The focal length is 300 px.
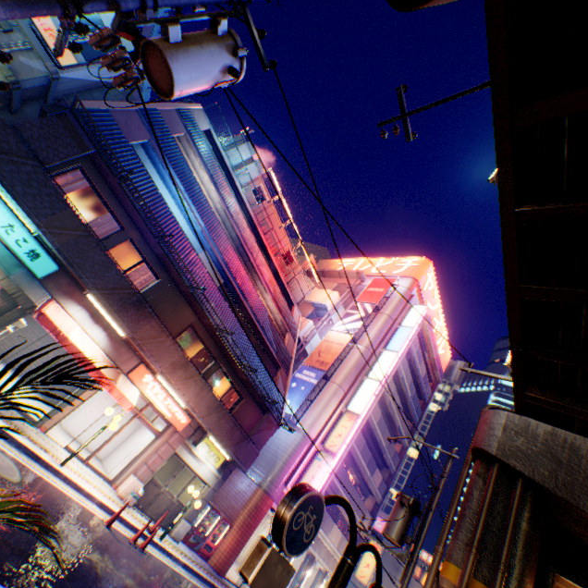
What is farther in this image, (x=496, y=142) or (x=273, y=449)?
(x=273, y=449)

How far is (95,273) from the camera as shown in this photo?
35.3ft

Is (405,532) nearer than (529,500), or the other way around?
(529,500)

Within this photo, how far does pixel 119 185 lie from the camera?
11.1 m

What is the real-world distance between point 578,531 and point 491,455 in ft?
6.74

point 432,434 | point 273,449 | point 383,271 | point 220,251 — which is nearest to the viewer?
point 220,251

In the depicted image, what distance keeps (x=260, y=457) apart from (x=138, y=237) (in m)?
16.7

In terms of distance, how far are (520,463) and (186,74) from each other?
36.5 ft

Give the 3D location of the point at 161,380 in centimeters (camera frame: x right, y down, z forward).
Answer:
(-591, 385, 1315)

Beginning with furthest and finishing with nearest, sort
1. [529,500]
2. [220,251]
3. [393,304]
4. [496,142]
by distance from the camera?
[393,304]
[220,251]
[529,500]
[496,142]

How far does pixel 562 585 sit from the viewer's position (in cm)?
693

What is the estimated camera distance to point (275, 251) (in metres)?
25.9

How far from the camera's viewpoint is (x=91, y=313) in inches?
460

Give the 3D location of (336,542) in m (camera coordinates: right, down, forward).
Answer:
(3.42, 20.29, 24.17)

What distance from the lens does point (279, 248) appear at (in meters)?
26.2

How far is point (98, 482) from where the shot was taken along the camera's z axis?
11955mm

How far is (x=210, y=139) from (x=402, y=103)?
59.8ft

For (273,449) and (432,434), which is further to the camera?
(432,434)

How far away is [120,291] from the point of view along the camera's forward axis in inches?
447

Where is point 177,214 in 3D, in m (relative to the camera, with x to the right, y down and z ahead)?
(-6.20, -4.26, 15.78)

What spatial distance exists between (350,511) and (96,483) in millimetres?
12920

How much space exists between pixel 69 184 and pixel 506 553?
1729cm

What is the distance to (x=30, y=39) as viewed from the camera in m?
11.0
